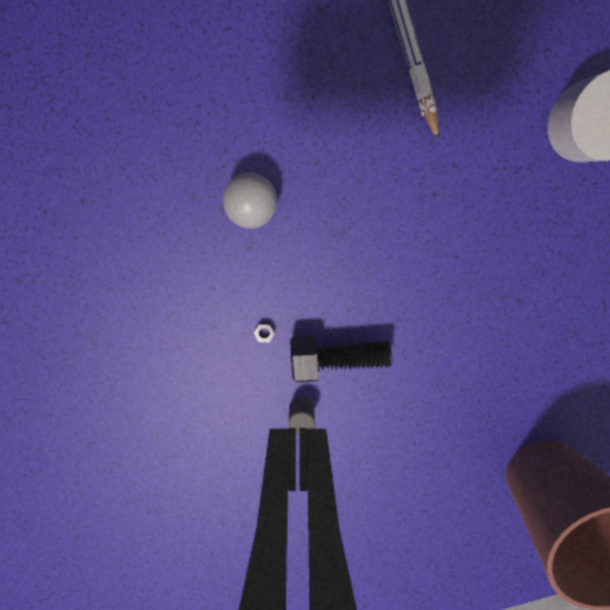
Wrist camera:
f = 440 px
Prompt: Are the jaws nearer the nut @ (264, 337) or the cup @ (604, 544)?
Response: the nut

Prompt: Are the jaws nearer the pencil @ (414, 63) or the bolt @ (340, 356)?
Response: the bolt

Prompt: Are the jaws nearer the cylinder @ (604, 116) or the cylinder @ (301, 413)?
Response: the cylinder @ (301, 413)

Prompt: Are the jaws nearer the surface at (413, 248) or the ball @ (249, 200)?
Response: the ball @ (249, 200)

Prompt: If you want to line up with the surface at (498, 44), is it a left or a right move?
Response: right

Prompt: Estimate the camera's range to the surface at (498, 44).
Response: 27 centimetres

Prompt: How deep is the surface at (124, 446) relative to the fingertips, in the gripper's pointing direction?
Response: 15 centimetres

